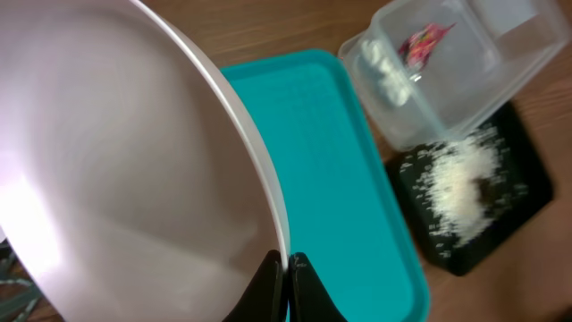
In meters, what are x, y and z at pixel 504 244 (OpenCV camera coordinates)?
(0.363, 0.138, 0.480)

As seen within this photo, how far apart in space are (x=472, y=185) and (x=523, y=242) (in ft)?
0.476

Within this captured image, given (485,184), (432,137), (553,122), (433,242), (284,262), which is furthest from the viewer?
(553,122)

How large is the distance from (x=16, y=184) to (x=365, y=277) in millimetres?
374

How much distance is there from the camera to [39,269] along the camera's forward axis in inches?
6.16

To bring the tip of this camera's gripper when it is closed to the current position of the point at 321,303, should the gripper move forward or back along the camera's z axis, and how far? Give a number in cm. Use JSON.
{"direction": "back", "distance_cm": 3.4}

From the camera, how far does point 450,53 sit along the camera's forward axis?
0.497 metres

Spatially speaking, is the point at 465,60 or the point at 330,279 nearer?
the point at 330,279

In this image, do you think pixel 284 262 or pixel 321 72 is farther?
pixel 321 72

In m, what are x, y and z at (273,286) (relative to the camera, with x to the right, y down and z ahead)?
(-0.003, 0.030, 0.069)

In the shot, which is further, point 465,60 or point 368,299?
point 465,60

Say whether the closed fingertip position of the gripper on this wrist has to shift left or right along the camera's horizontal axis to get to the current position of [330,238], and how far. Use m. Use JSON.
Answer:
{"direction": "right", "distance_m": 0.058}

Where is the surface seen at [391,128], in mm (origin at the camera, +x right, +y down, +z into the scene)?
(157, -51, 438)

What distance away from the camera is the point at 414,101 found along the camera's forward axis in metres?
0.343

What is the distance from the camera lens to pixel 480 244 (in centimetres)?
44.1

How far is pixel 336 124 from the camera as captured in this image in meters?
0.413

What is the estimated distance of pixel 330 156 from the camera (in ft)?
1.320

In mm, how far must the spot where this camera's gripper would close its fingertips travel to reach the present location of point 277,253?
8

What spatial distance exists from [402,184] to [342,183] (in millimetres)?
82

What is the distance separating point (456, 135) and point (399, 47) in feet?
0.630

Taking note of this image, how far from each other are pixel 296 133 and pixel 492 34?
41.8cm

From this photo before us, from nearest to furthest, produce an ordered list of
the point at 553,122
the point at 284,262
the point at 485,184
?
the point at 284,262 → the point at 485,184 → the point at 553,122

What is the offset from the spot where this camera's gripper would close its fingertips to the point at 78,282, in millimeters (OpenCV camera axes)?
(-115, 33, 64)

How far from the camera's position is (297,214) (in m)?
0.376

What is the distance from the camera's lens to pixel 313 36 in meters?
0.428

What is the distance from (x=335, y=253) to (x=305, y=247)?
0.144ft

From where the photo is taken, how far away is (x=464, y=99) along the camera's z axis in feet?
1.603
